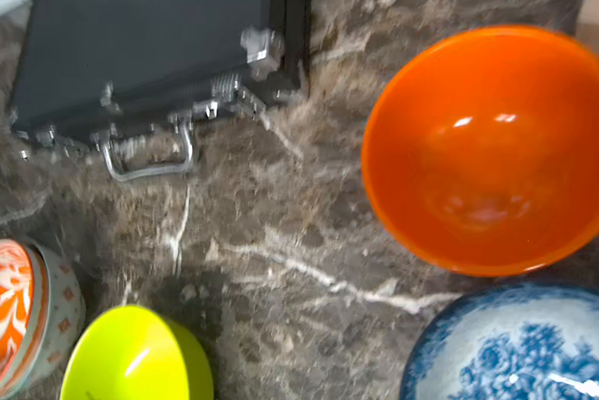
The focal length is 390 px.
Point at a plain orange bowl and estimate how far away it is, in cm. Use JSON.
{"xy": [499, 150], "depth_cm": 21.1}
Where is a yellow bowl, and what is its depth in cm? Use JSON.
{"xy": [137, 362], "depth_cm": 29.3}
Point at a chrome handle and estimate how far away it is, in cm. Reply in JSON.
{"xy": [184, 128], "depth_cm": 31.9}
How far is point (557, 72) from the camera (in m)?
0.181
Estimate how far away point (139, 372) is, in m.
0.292
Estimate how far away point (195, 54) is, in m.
0.277
